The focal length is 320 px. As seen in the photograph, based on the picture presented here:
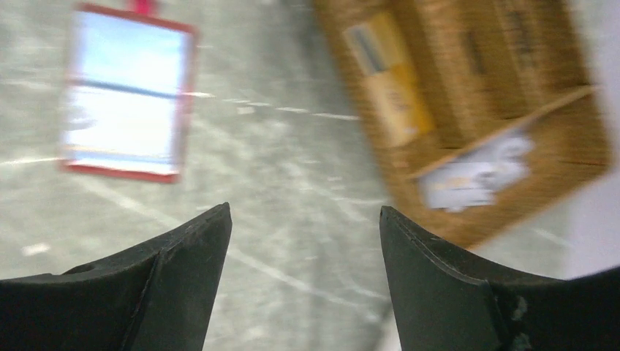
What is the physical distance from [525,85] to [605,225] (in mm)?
240

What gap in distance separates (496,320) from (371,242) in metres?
0.32

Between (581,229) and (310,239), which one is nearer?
(310,239)

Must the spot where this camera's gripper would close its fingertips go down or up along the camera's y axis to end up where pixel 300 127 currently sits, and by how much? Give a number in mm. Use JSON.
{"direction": "up", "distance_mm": 69}

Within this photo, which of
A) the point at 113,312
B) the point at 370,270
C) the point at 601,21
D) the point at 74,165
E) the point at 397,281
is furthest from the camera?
the point at 601,21

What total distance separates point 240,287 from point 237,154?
14.6 centimetres

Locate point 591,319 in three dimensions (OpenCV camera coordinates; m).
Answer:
(0.034, 0.018, 0.039)

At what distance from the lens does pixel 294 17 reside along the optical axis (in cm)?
33.8

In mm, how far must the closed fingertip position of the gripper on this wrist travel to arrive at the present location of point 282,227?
208

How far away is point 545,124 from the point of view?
39.7 centimetres

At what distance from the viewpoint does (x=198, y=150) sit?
0.33 metres

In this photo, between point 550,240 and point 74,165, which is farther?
point 550,240

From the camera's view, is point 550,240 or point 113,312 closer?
point 113,312

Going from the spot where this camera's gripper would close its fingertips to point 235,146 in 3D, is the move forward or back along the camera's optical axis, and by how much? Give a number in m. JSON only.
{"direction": "forward", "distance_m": 0.188}

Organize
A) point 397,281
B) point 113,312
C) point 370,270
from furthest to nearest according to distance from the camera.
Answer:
point 370,270 > point 397,281 > point 113,312

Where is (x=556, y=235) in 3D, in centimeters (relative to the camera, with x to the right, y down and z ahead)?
(31.8, 8.2, 41.4)

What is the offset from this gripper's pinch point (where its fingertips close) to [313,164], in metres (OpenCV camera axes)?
(0.003, -0.029, 0.203)

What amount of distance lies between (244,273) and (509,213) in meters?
0.32

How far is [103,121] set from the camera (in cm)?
31.3

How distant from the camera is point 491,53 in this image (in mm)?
370

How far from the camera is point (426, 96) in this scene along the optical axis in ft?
1.20

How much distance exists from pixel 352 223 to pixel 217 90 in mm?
207

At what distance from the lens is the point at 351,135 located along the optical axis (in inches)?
14.08

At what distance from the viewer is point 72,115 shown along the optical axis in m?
0.31

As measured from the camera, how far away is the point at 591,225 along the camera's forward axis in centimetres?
42.0

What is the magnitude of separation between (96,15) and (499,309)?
39.4 centimetres

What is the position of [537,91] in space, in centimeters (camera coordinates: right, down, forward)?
(24.4, -9.1, 34.6)
